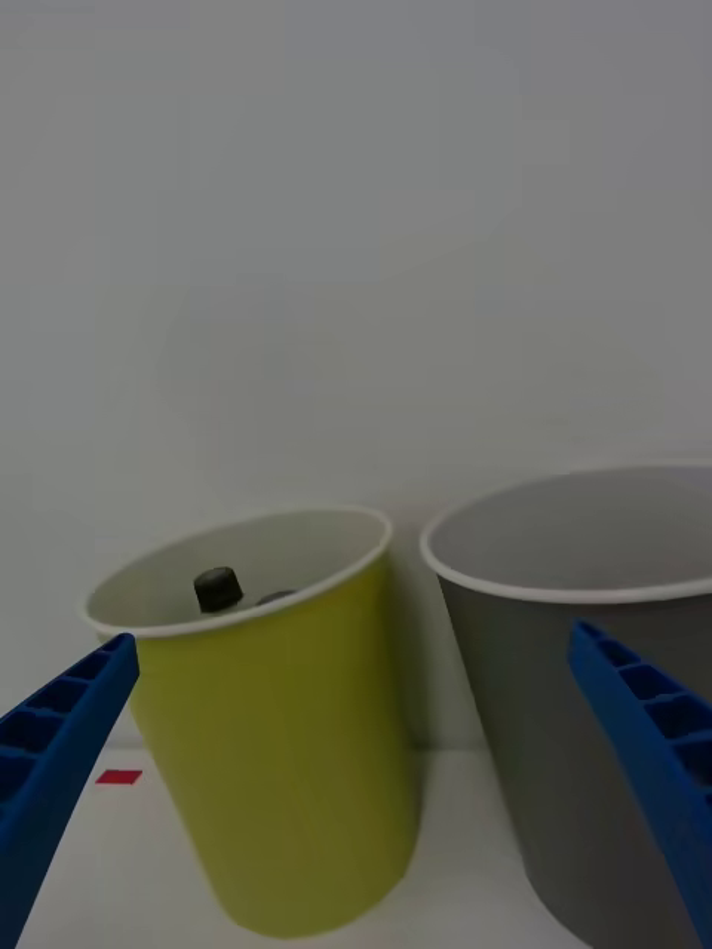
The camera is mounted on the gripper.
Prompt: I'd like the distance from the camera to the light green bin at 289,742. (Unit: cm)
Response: About 32.1 centimetres from the camera.

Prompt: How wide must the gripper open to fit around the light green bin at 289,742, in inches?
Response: Looks like 6.2 inches.

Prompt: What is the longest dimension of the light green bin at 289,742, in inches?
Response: It comes to about 11.0 inches.

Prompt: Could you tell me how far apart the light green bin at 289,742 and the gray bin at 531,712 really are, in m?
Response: 0.133 metres

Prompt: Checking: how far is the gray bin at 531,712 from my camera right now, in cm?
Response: The camera is 27.8 centimetres from the gray bin at 531,712.

